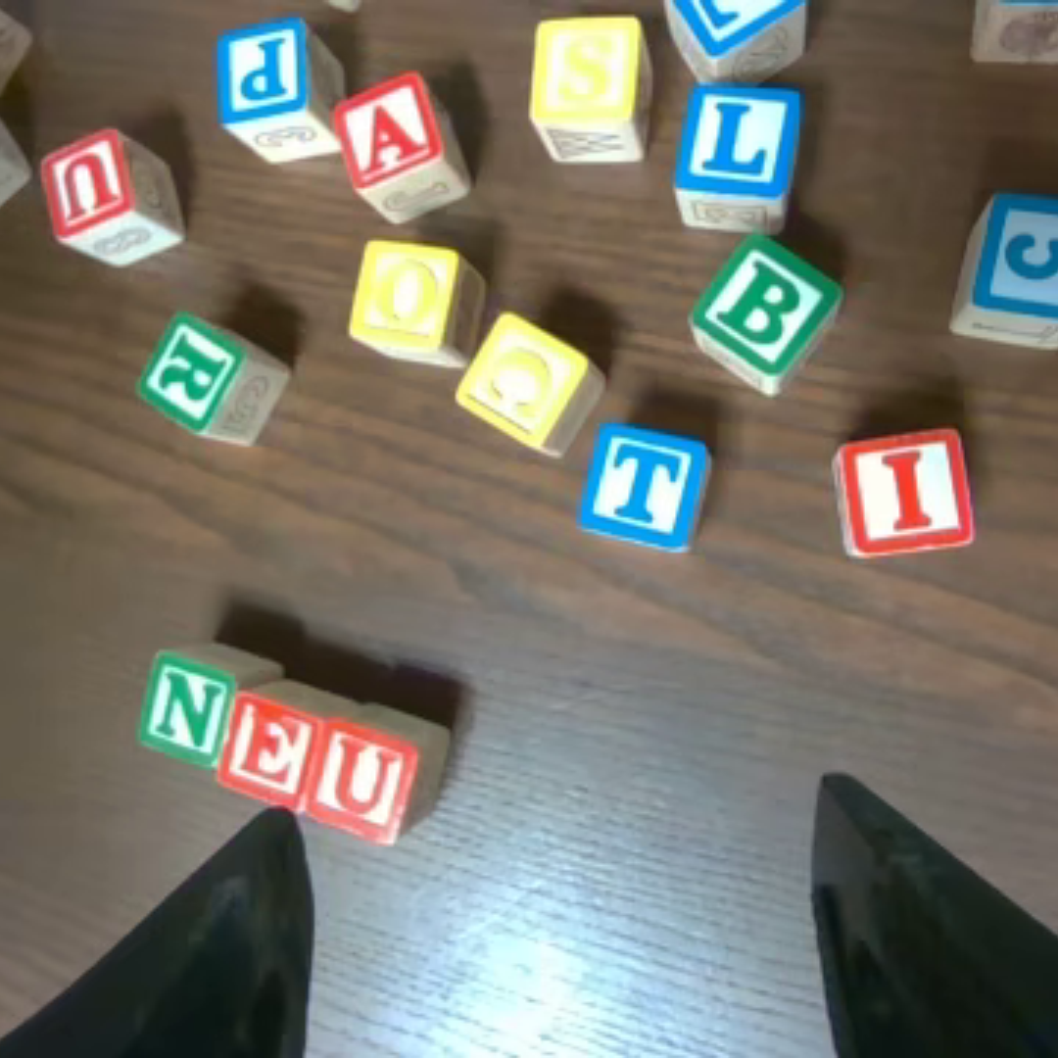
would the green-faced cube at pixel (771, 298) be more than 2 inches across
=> No
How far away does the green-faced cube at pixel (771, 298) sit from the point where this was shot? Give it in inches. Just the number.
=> 10
